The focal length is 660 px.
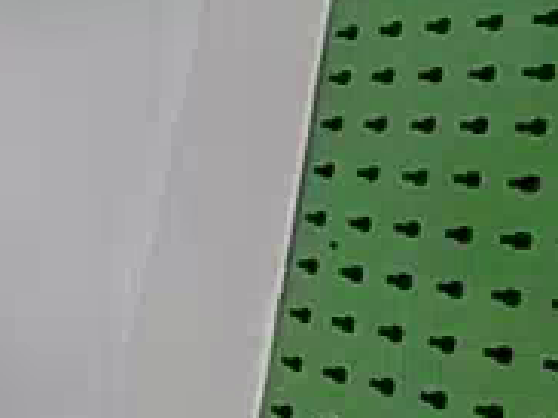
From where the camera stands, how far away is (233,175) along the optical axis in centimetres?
60.5

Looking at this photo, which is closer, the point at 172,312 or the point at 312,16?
the point at 172,312

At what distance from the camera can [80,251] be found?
1.528 ft

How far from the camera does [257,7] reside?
62.1 cm

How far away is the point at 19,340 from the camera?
43.0 cm

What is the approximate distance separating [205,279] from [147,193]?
4.30 inches

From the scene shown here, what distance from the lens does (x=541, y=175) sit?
0.576 m

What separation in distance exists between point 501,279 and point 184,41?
1.103ft

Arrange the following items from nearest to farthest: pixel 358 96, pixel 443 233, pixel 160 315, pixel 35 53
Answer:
pixel 35 53 < pixel 160 315 < pixel 443 233 < pixel 358 96

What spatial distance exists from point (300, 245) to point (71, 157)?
298 mm

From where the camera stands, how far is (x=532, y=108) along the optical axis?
0.591 metres

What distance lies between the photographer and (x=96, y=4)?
460 mm

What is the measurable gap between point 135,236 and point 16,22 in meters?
0.179

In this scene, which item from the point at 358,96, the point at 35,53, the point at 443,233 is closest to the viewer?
the point at 35,53

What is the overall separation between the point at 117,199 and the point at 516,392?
362 millimetres

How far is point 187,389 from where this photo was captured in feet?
1.896

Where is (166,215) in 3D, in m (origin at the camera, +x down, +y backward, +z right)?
(0.005, -0.536, -0.093)

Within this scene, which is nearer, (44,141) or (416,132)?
(44,141)

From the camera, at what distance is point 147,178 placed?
20.28 inches

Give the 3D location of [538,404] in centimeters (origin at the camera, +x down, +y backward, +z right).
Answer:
(16.0, -54.3, 21.1)

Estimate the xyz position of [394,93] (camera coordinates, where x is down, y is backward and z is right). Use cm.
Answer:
(-11.5, -66.4, 11.4)

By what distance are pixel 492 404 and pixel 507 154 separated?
21.8 centimetres

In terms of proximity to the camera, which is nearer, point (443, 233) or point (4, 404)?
point (4, 404)
